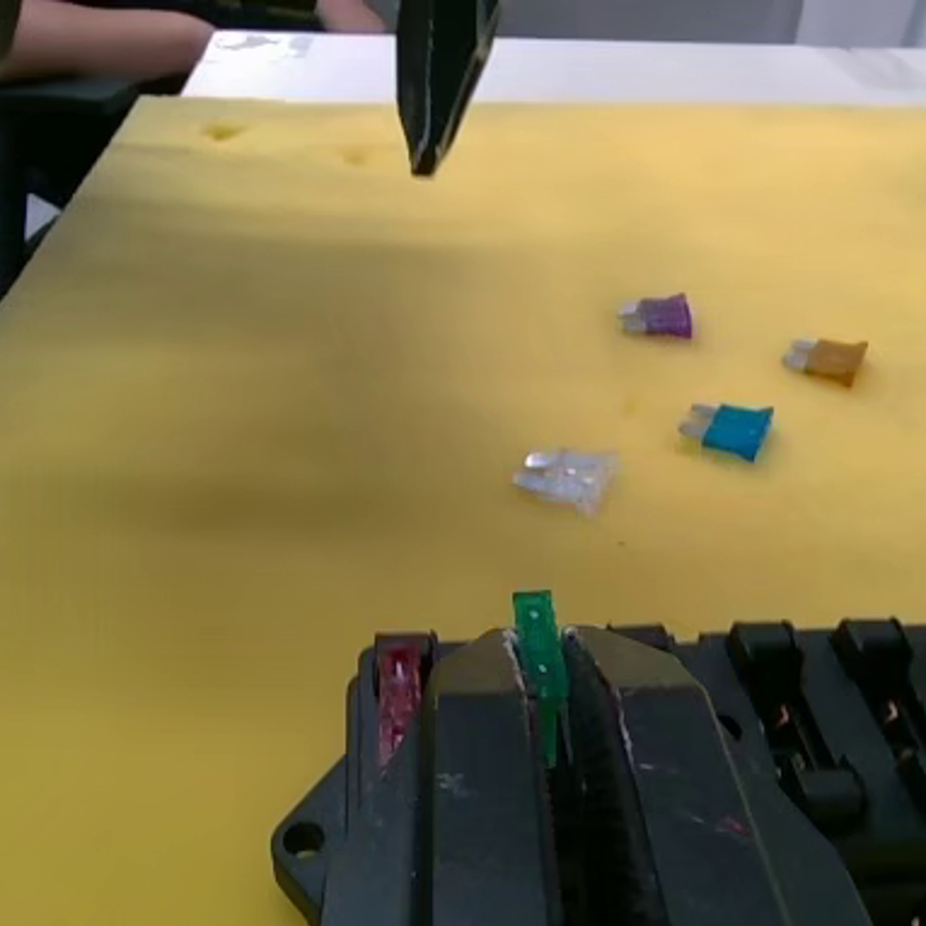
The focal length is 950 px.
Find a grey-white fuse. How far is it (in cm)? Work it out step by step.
Location: (564, 475)
Edges: (522, 461), (608, 487)
Apparent size = √((608 − 522)² + (487 − 461)²) = 90 px
Real size ≈ 2.0 cm
Depth = focal length × real size ÷ apparent size = 950 × 2.0 ÷ 90 = 21.1 cm
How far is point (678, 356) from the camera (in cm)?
25.0
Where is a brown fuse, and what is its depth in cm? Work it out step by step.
Location: (823, 361)
Edges: (786, 359), (861, 364)
Apparent size = √((861 − 786)² + (364 − 359)²) = 75 px
Real size ≈ 1.9 cm
Depth = focal length × real size ÷ apparent size = 950 × 1.9 ÷ 75 = 24.1 cm
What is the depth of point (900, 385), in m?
0.246
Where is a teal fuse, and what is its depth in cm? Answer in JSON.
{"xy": [733, 431], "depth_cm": 21.5}
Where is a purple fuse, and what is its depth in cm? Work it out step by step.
Location: (658, 315)
Edges: (620, 316), (690, 316)
Apparent size = 690 − 620 = 70 px
Real size ≈ 1.9 cm
Depth = focal length × real size ÷ apparent size = 950 × 1.9 ÷ 70 = 25.8 cm
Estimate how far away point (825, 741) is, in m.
0.121
